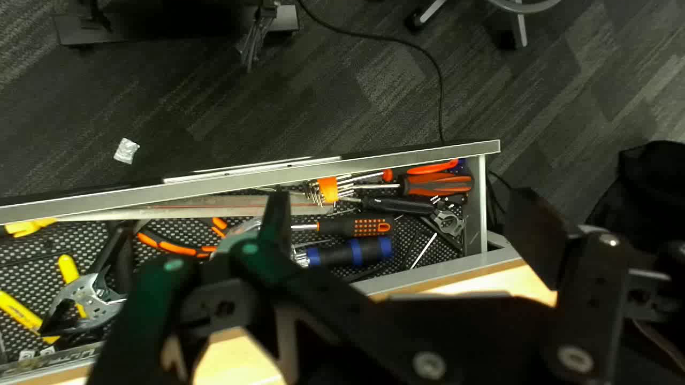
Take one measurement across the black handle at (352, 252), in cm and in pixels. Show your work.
Actual size ≈ 11.9 cm
Endpoints: (308, 256), (391, 249)
Size in pixels = √((391 − 308)² + (256 − 249)²) = 83 px
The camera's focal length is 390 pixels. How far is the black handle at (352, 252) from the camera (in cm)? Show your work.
Distance = focal length × actual size / size in pixels = 390 × 11.9 / 83 = 55.9 cm
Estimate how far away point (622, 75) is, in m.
1.44
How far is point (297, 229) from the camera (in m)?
0.53
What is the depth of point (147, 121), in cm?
108.5
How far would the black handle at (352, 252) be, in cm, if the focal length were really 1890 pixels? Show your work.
Distance = focal length × actual size / size in pixels = 1890 × 11.9 / 83 = 271.0 cm
